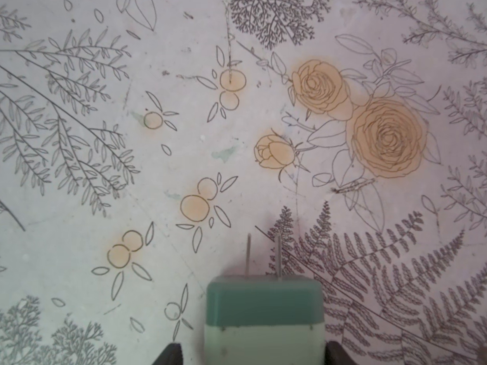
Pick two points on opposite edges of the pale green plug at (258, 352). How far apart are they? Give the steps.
Actual size: about 4.0 cm
Opposite edges: (205, 352), (324, 352)
Size in the image = 324 - 205 = 119 px
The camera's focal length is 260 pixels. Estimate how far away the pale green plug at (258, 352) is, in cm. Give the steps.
Distance from the camera = focal length * actual size / size in the image = 260 * 4.0 / 119 = 8.7 cm
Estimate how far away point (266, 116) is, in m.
0.126
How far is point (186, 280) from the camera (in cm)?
11.2
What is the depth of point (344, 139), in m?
0.127
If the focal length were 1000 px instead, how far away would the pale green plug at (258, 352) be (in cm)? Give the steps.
Distance from the camera = focal length * actual size / size in the image = 1000 * 4.0 / 119 = 33.6 cm
